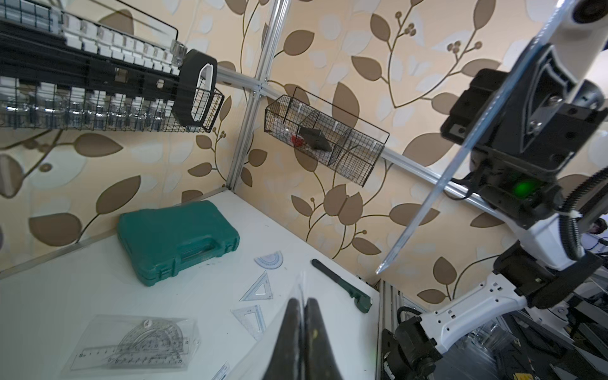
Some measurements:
depth of the point at (184, 108): 39 centimetres
straight-line distance the point at (184, 108) to the point at (338, 351): 60 centimetres
camera depth of the point at (338, 351): 51 centimetres
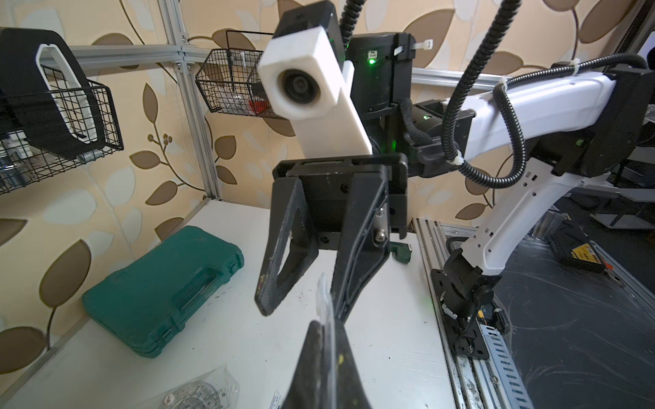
depth of the point at (408, 383): 40 centimetres
straight-line distance the point at (435, 202) to the point at (287, 355): 61 centimetres
camera depth of the point at (580, 245): 67 centimetres
